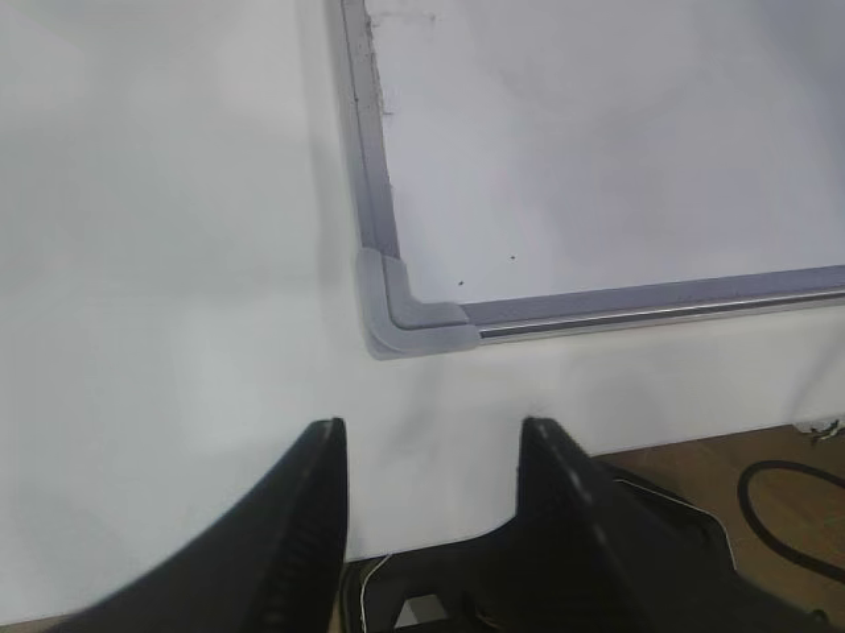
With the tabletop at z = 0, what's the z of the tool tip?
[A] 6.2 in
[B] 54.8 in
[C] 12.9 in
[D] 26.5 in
A

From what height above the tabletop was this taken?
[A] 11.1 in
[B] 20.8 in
A

